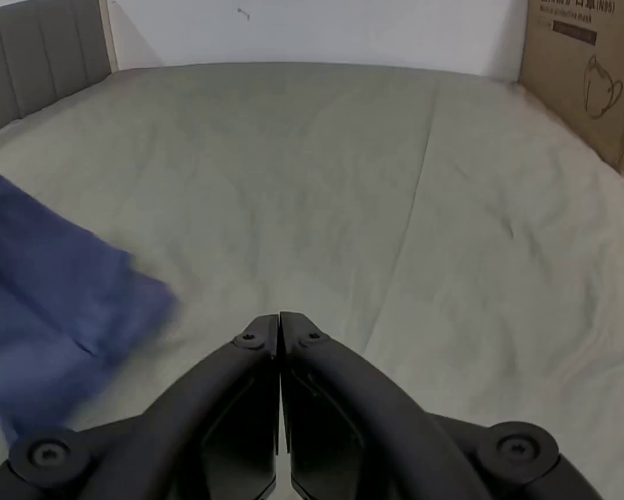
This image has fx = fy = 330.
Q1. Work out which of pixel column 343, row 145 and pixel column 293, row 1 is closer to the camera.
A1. pixel column 343, row 145

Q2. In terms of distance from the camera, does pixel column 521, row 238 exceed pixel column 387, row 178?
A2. No

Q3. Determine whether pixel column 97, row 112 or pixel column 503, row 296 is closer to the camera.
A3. pixel column 503, row 296

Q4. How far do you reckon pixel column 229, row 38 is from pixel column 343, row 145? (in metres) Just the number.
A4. 0.782

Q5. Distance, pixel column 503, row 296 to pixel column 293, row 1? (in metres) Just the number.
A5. 0.998

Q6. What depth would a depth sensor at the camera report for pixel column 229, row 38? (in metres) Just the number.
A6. 0.926

